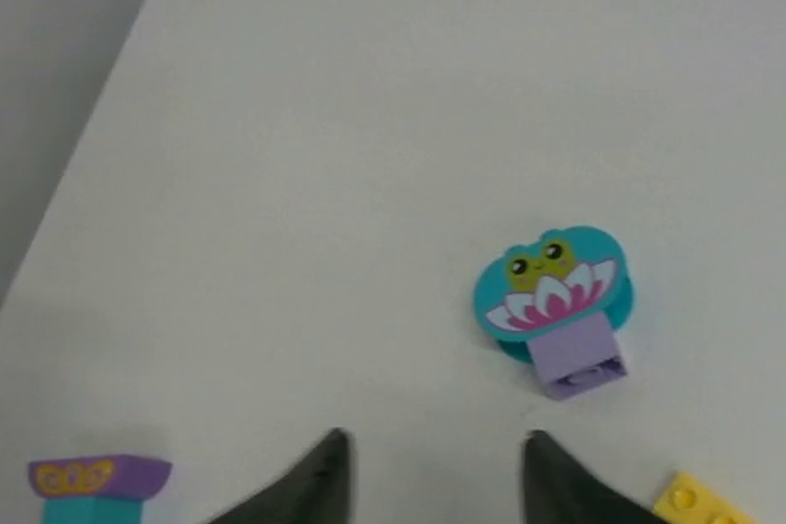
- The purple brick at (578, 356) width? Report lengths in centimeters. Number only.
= 3.1
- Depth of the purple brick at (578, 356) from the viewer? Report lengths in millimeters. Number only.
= 251
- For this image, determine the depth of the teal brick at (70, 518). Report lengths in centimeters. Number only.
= 31.1
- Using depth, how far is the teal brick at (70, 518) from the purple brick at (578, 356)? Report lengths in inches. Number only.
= 9.7
